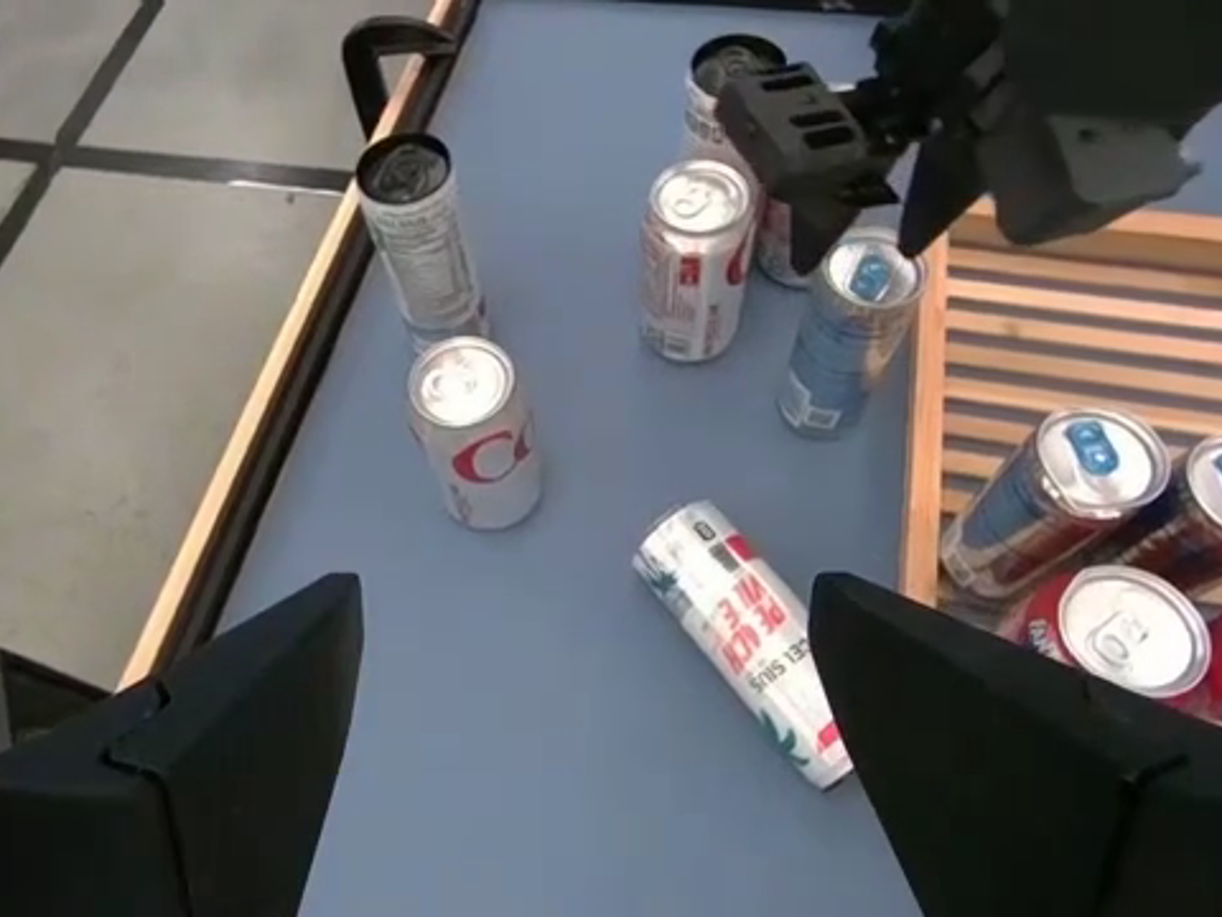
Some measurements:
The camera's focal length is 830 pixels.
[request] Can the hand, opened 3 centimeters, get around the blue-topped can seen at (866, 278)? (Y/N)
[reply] N
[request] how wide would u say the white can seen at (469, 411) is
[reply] 5.9 centimeters
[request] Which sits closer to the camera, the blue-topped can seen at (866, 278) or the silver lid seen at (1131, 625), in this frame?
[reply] the silver lid
